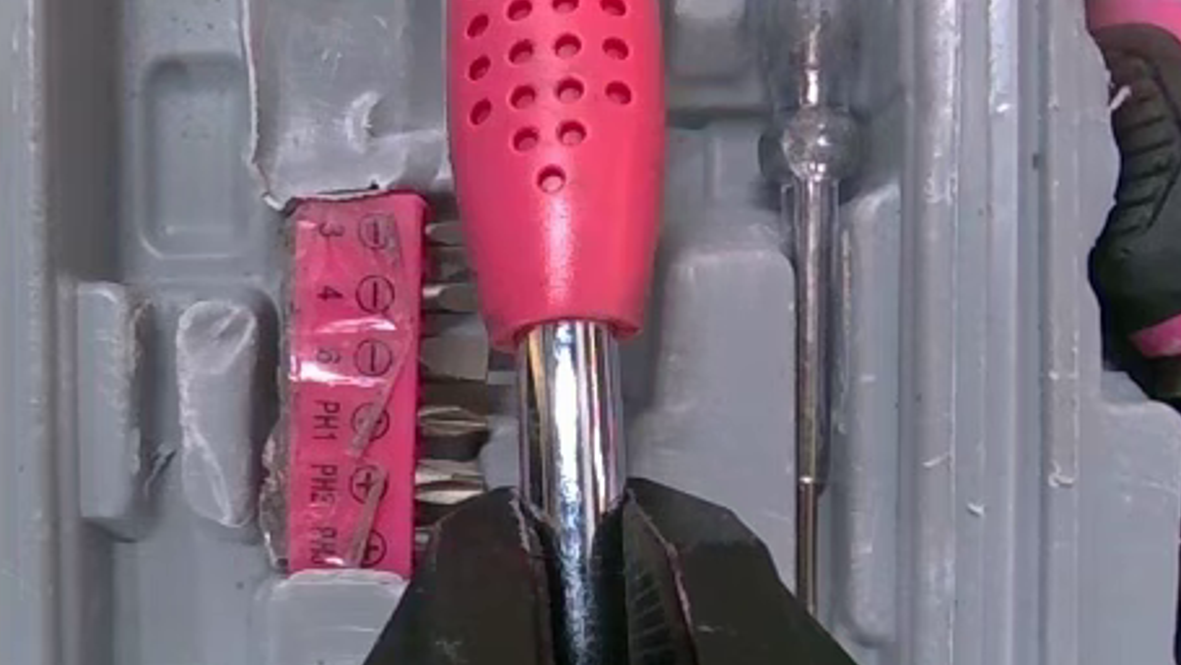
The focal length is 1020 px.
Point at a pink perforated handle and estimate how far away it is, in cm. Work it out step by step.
Position in the image: (556, 29)
Endpoints: (449, 78), (660, 75)
Span in pixels = √((660 - 449)² + (78 - 75)²) = 211 px
True span ≈ 2.2 cm
Depth = focal length · true span / span in pixels = 1020 · 2.2 / 211 = 10.6 cm
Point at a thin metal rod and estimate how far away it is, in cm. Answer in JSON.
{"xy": [567, 357], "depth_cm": 9.8}
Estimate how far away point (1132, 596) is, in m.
0.121
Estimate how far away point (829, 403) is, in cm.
12.5
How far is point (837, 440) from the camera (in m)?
0.125
